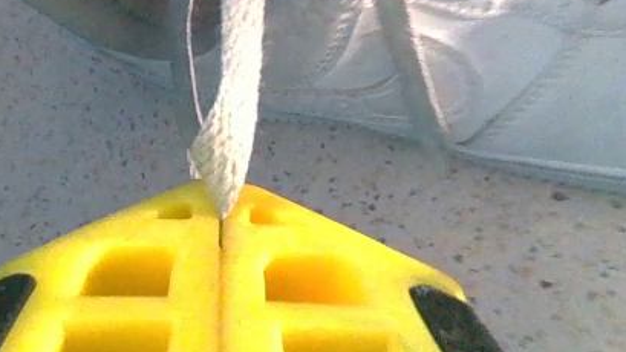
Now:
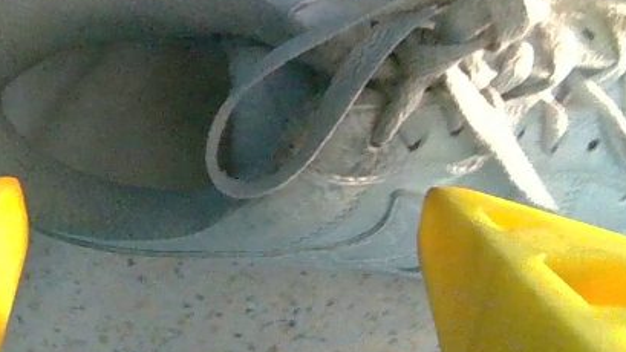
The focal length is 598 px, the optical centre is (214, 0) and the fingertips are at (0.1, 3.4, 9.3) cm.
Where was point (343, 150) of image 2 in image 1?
out of view
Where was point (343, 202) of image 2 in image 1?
[330, 28]
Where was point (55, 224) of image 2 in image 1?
[104, 41]
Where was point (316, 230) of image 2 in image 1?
[318, 63]
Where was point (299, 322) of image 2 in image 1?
[379, 207]
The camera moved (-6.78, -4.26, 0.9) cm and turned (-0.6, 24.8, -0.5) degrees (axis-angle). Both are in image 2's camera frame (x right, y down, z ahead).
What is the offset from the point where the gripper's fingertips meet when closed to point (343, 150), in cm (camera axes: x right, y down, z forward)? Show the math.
Match in image 1: out of view, so can't triangulate
Depth by eye ≈ 13.4 cm
Right of the camera = (x - centre x) × depth / focal length = (343 - 214) × 13.4 / 598 = 2.9 cm
Down from the camera = (y - centre y) × depth / focal length = (150 - 0) × 13.4 / 598 = 3.4 cm
Offset = (right, down, depth) - fingertips = (2.9, 3.4, 13.4) - (0.1, 3.4, 9.3) = (2.8, 0.0, 4.1) cm
Between the fingers? no
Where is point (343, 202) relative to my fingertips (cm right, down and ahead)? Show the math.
Match in image 1: (330, 28)
Lens distortion: small
With the camera's turn undone = (330, 28) rotated by (0.6, -24.8, 0.5) degrees = (67, 22)
Disparity in x = 67 - 343 = -276 px
Pixels from centre = 67 - 214 = -147 px
Depth = (focal length × move right - pixels from centre × move ahead) / disparity = (598 × (-6.78) - (-147) × 0.9) / (-276) = (-4054.44 - (-132.3)) / (-276) = -3922.14 / (-276) = 14.2 cm
Right of the camera = (x - centre x) × depth / focal length = (343 - 214) × 14.2 / 598 = 3.1 cm
Down from the camera = (y - centre y) × depth / focal length = (202 - 0) × 14.2 / 598 = 4.8 cm
Offset = (right, down, depth) - fingertips = (3.1, 4.8, 14.2) - (0.1, 3.4, 9.3) = (3.0, 1.4, 4.9) cm
Between the fingers? no
